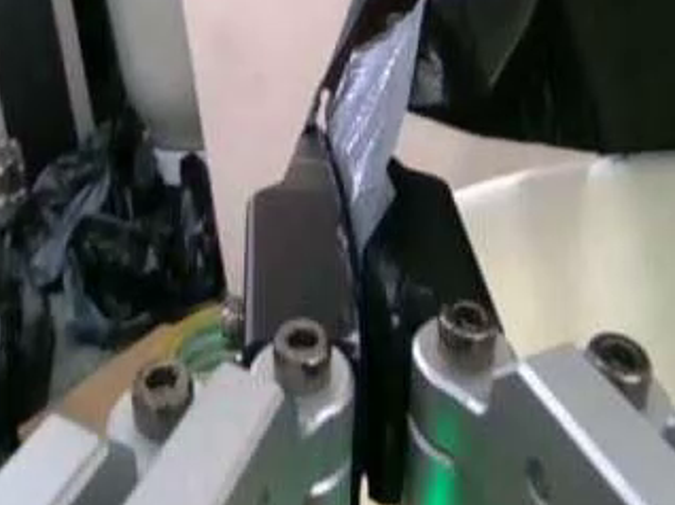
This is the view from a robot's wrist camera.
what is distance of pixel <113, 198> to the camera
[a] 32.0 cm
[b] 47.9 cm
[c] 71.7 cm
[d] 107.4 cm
[d]
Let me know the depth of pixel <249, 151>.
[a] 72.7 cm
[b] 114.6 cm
[a]
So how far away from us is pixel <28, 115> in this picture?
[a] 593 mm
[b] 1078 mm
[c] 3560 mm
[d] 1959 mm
[b]
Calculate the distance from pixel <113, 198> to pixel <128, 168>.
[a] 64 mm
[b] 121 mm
[a]
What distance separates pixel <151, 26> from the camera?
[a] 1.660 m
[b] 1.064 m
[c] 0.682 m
[b]
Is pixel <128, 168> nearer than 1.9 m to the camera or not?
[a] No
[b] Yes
[b]
